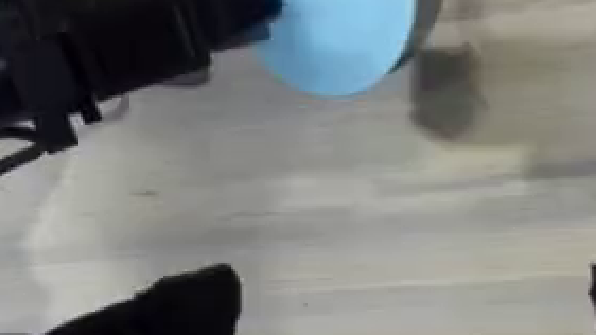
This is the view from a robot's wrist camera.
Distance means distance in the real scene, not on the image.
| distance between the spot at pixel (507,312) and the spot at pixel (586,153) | 0.10 m |
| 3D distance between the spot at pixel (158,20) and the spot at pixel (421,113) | 0.14 m |
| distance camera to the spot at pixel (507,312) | 0.43 m |
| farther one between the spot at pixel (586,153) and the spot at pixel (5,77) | the spot at pixel (586,153) |
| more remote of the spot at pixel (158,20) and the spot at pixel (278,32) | the spot at pixel (278,32) |
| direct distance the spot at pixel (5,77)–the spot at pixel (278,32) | 0.13 m |
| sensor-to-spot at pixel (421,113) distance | 0.41 m |
